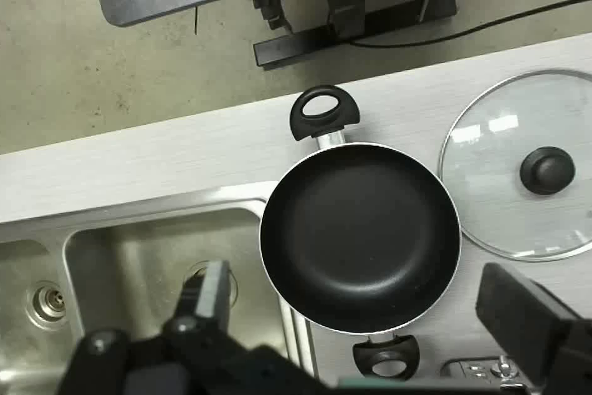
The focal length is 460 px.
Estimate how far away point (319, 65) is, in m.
1.491
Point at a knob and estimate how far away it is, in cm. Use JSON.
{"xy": [548, 170], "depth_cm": 55.8}
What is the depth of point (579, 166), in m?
0.593
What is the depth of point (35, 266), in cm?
93.7
